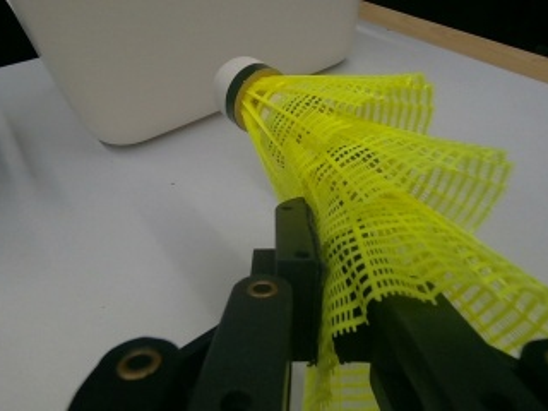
Say the depth of the point at [173, 334].
=> 168 mm
The point at [494, 131]: more than 100 mm from the lens or not? (yes/no)
=> yes
how far the point at [67, 166] from the point at [254, 29]
=> 160 mm
Give me the range from the camera to the point at [458, 40].
=> 404 mm
Which one is farther, camera-wise: the point at [55, 206] or the point at [74, 127]?
=> the point at [74, 127]
Less than 330 mm from the camera: is that where the point at [67, 166] is? (yes/no)
=> yes
